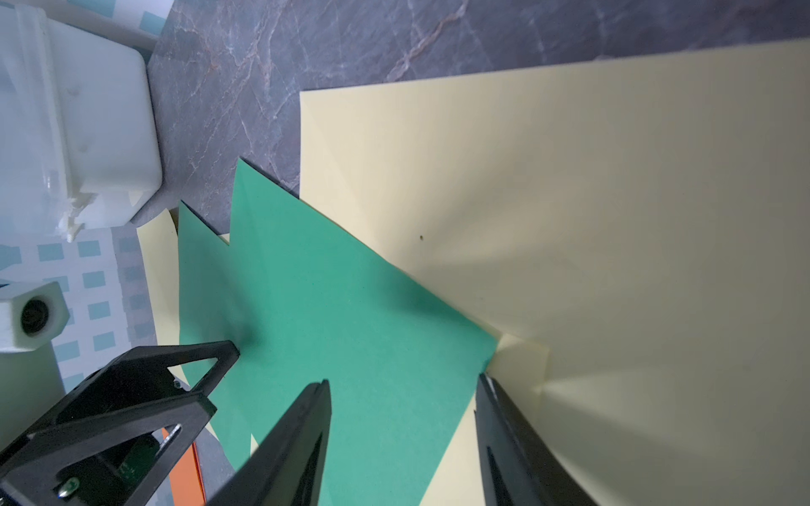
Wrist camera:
The axial distance from the jaws to the yellow paper seen at column 589, row 199 is 1.0 centimetres.
To be aimed dead at the yellow paper seen at column 589, row 199, I should move in my camera view up.
By my estimate, the green paper seen at column 319, row 311 is 15.6 centimetres from the camera.
Measured left/right from the fingertips, the white plastic box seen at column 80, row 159 sits 28.8 centimetres to the left.
Measured in the wrist cam image, the white plastic box's vertical distance from the end effector's aim line is 3.9 centimetres up.
